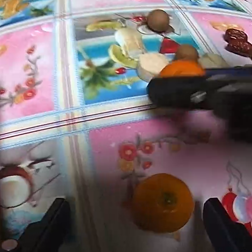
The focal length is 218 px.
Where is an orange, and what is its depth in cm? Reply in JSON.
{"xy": [162, 203], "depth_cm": 9.9}
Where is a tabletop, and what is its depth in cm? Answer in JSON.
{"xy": [173, 139], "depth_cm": 14.5}
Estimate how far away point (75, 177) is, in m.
0.13
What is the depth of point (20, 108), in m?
0.14
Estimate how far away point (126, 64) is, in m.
0.17
